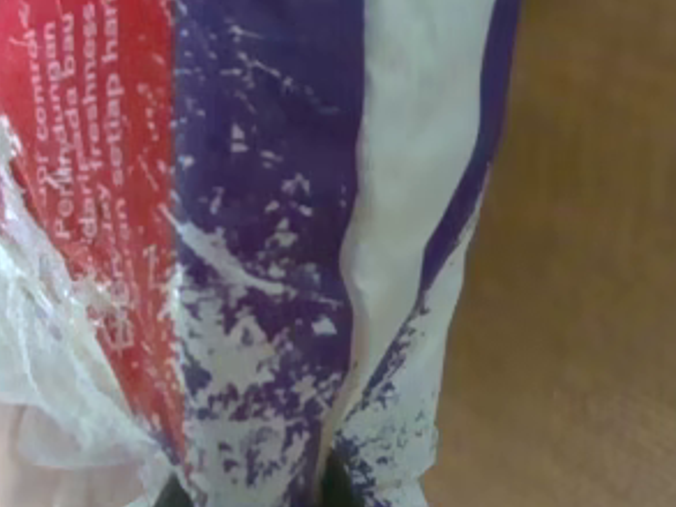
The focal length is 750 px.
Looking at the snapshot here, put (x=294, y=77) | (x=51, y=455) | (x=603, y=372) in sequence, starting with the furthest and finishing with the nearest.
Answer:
(x=603, y=372) > (x=51, y=455) > (x=294, y=77)

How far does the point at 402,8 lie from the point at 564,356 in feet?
0.459

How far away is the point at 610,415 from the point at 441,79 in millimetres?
137

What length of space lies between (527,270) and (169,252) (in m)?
0.145

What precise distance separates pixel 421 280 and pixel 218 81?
0.114 ft

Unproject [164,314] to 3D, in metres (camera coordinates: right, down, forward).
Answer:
(-0.016, 0.006, 0.068)

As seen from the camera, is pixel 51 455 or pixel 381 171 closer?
pixel 381 171

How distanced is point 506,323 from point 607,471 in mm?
42

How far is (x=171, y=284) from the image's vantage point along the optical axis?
0.066m

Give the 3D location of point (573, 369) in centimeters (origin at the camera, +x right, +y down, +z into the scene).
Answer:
(5.7, 2.9, 19.4)

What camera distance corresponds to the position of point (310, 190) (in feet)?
0.228

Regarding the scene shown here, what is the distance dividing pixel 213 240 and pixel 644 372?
0.150 metres

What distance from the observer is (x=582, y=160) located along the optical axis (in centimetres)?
18.9

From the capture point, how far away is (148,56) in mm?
65

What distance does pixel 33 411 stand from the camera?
0.106 m

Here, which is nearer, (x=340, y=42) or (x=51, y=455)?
(x=340, y=42)

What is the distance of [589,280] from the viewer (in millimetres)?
191

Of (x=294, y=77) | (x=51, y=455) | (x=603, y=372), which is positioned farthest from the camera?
(x=603, y=372)

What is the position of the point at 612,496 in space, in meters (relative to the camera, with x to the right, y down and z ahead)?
(0.066, 0.059, 0.193)

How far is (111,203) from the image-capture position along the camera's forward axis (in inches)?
2.84

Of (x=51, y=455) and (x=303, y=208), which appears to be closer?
(x=303, y=208)

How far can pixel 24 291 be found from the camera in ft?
0.306

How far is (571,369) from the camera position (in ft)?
0.639
